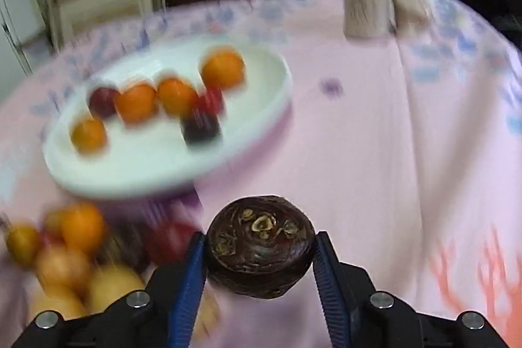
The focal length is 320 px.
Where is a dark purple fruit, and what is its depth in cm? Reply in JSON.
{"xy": [200, 126], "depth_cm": 25.4}
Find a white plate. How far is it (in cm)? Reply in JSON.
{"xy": [149, 158], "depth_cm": 26.8}
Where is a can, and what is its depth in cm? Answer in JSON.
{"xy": [368, 1], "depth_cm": 34.9}
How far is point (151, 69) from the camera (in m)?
0.377
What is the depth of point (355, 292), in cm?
8.1
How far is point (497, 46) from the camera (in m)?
0.327
